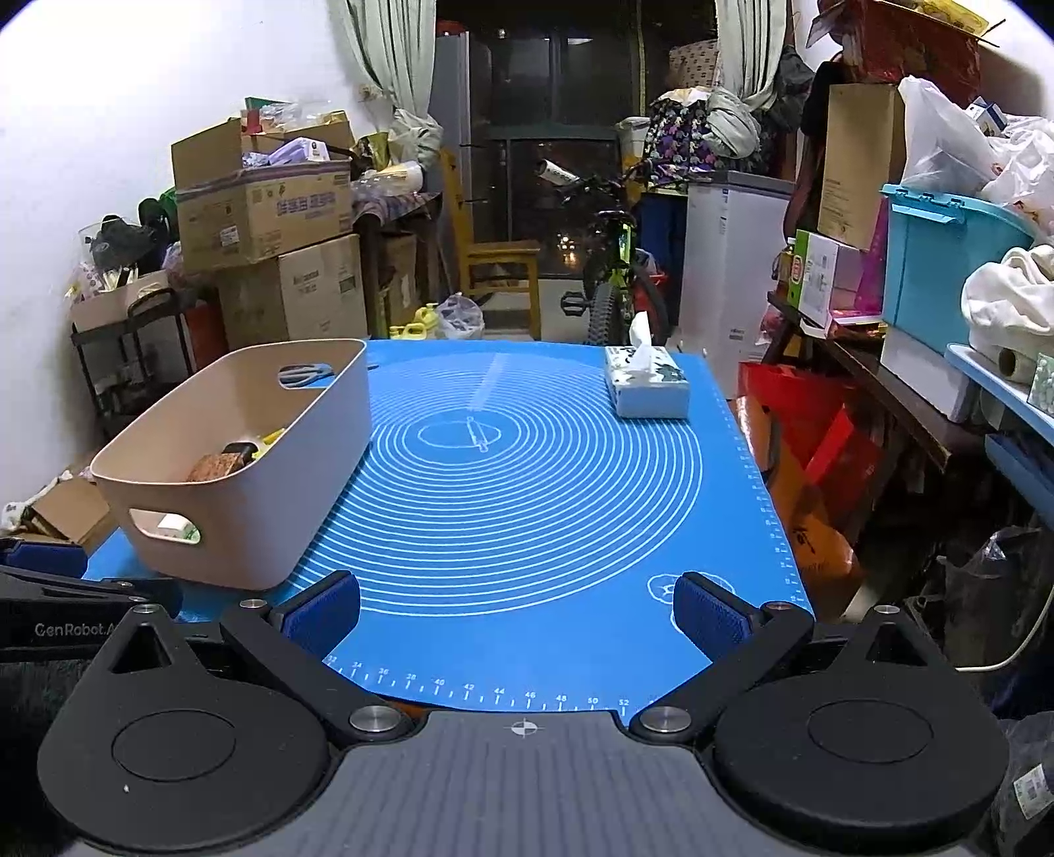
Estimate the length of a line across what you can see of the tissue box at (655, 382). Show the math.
True span: about 9.9 cm
Opposite edges: (607, 382), (688, 382)
Span in the image = 688 - 607 = 81 px
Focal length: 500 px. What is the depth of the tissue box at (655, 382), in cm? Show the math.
Depth = focal length * true span / span in the image = 500 * 9.9 / 81 = 61.1 cm
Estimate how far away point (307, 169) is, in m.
1.019
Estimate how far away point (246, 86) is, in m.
1.319
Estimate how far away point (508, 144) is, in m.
2.762
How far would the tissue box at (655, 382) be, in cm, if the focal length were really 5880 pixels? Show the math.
Depth = focal length * true span / span in the image = 5880 * 9.9 / 81 = 718.7 cm
